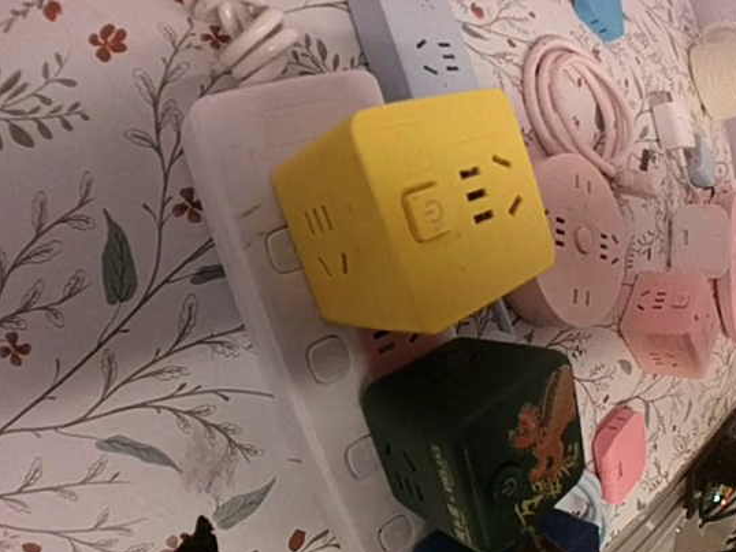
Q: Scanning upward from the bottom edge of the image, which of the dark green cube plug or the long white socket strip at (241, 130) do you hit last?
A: the long white socket strip
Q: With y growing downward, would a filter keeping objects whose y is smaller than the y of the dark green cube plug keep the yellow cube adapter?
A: yes
